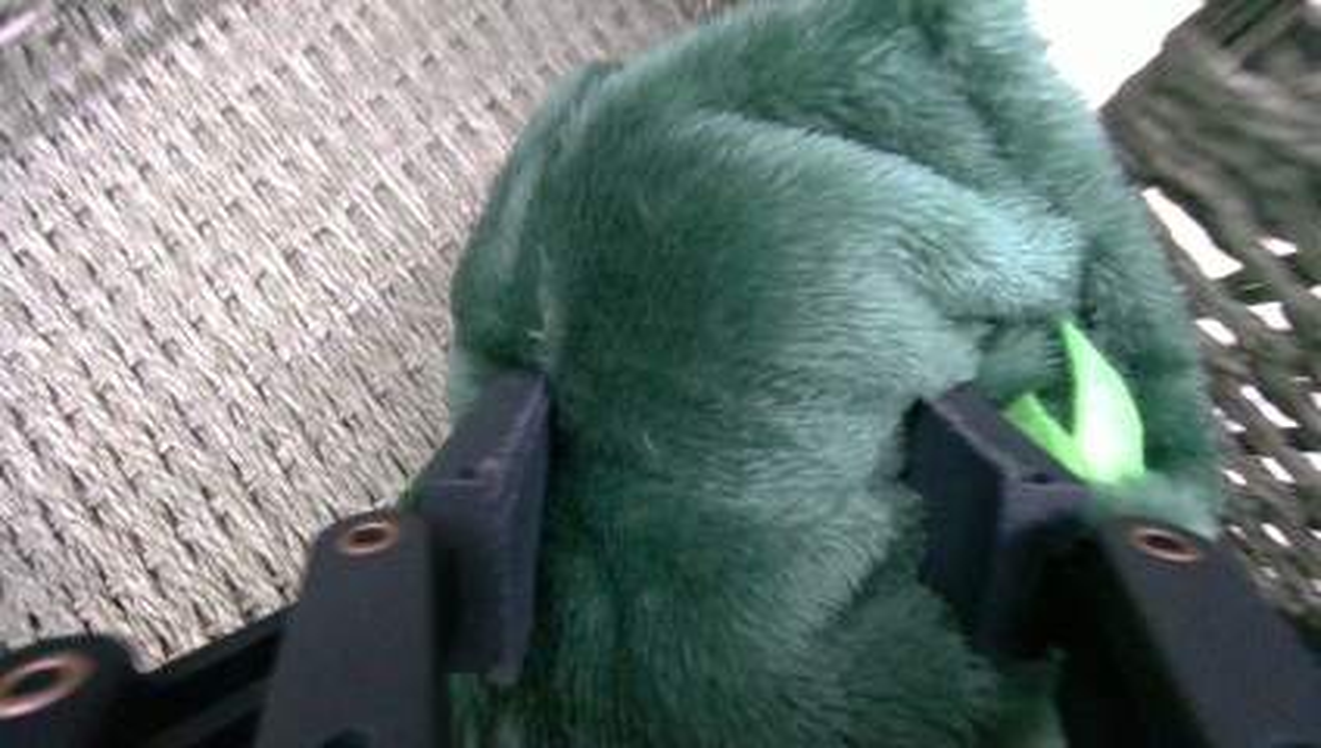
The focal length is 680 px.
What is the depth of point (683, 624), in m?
0.083
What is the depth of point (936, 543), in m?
0.084
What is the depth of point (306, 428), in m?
0.181
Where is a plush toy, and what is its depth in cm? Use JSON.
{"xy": [780, 266], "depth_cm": 8.4}
